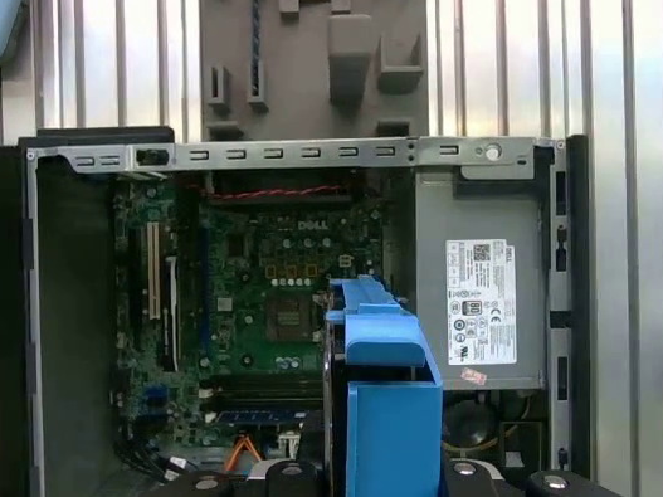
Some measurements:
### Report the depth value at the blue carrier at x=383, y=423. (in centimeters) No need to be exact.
~11 centimeters

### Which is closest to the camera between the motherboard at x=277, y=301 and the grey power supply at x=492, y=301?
The grey power supply

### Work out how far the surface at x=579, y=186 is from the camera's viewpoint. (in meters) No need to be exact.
~0.29 meters

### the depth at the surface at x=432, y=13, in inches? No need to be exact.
~18 inches

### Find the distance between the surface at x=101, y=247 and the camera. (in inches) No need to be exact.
~17 inches

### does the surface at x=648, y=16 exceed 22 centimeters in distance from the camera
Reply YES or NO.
YES

